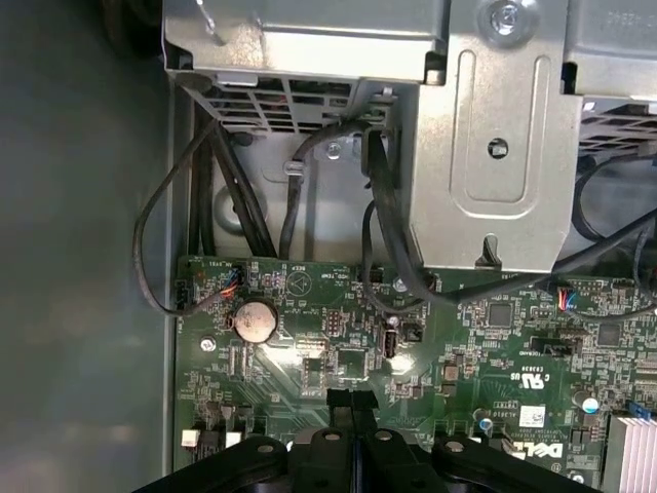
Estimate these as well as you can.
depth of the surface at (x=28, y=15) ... 97 millimetres
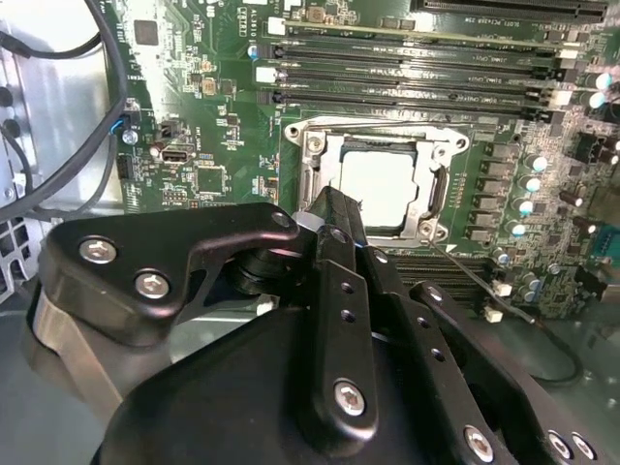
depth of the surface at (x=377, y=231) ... 235 millimetres
